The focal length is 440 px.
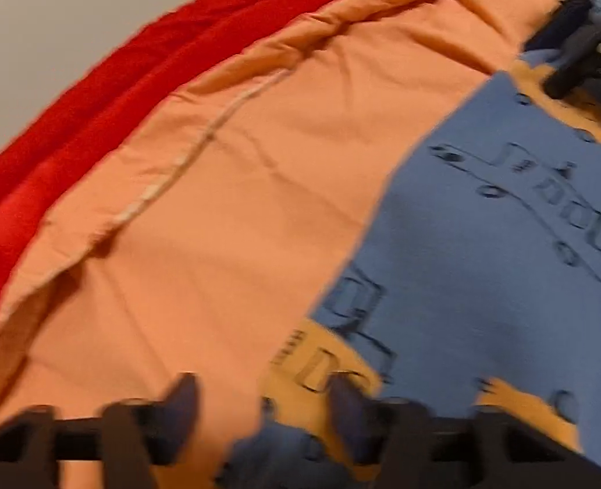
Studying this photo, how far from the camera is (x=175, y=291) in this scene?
193 mm

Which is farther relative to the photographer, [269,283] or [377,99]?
[377,99]

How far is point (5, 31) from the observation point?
76.5cm

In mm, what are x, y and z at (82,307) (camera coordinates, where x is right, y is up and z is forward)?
(-107, -30, 192)

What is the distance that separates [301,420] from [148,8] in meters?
1.154

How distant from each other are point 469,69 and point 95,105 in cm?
25.6

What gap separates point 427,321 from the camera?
0.155 meters

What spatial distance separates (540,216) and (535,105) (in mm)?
76

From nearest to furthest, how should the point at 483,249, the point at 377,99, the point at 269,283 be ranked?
the point at 483,249 < the point at 269,283 < the point at 377,99

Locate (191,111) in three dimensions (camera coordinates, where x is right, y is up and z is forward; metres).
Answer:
(-0.062, 0.078, 0.238)

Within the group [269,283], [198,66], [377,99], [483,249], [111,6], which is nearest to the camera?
[483,249]

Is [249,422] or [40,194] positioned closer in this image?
[249,422]

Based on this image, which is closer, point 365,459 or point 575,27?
point 365,459

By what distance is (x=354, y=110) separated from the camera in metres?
0.222

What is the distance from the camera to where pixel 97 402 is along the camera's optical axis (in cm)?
17.2

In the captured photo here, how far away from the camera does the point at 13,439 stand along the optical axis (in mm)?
73

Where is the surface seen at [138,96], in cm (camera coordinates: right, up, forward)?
(-10.9, 10.4, 27.1)

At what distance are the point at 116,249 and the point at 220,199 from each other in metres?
0.061

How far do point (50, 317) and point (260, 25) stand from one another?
0.239 m

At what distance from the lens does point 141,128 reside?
237 millimetres

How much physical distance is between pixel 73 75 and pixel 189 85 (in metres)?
0.963

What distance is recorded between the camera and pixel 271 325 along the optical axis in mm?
176

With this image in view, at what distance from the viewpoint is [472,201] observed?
0.528ft
